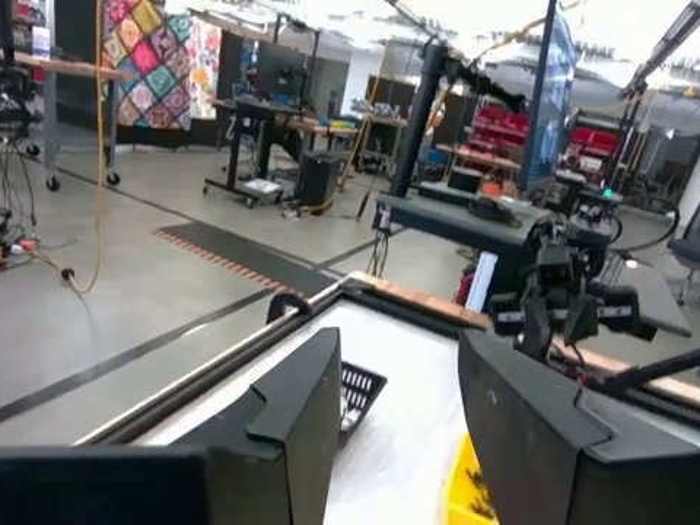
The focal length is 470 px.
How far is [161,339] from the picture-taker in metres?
2.284

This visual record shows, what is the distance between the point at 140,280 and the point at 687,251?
15.383 ft

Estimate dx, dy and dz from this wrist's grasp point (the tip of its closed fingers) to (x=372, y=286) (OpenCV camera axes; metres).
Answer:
(0.035, 0.030, 0.872)

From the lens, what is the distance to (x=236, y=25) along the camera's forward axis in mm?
5483

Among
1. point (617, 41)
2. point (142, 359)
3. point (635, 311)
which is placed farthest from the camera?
point (617, 41)

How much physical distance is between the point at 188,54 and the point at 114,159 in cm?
153.4

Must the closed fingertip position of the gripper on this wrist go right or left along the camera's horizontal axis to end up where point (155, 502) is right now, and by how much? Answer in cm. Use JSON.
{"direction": "left", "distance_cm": 2.7}

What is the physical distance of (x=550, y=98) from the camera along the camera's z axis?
3.850 ft

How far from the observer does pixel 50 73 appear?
13.071ft

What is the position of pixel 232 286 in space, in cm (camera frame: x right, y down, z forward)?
(-73.6, 15.1, 297.9)

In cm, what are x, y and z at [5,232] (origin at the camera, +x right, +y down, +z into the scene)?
(-212.9, -18.5, 292.8)

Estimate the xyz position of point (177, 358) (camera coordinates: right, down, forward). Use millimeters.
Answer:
(-790, 437, 2165)

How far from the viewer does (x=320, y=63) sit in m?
5.565

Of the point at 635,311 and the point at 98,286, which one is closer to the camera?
the point at 635,311

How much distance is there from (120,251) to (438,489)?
3089 mm

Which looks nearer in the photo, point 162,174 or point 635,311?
point 635,311

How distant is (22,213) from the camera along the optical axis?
10.736 feet

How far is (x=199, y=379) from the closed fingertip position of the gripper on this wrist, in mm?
529

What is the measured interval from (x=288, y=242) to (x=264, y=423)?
3.914 meters

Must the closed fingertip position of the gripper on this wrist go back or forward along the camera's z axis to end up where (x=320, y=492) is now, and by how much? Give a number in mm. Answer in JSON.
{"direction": "back", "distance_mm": 27}

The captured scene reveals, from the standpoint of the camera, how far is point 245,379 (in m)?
0.621

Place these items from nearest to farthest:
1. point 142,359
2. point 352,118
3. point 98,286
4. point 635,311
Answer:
point 635,311, point 142,359, point 98,286, point 352,118

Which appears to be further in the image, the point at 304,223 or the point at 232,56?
the point at 232,56

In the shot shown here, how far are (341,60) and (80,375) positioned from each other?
464.1 cm

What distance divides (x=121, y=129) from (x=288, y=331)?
5.591 meters

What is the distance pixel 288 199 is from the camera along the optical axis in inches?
195.23

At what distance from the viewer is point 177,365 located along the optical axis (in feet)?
6.944
